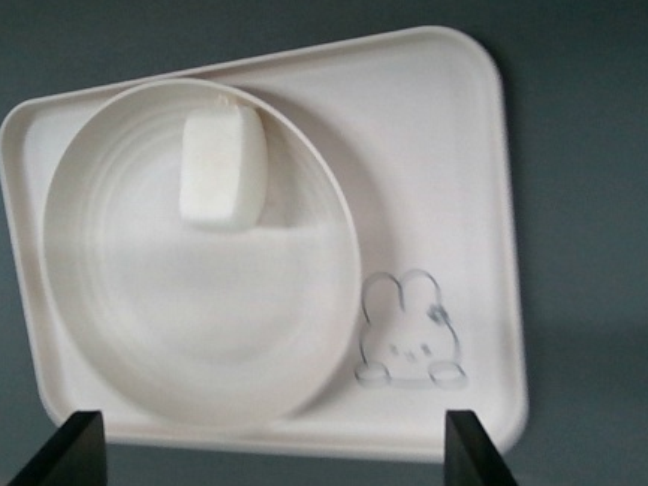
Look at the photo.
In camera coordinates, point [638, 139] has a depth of 10.6 inches.
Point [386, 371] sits 12.6 inches from the camera.
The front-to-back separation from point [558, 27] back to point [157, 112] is 2.3 inches.
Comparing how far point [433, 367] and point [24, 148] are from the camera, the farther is point [24, 148].
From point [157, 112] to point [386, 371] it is 7.7 inches.
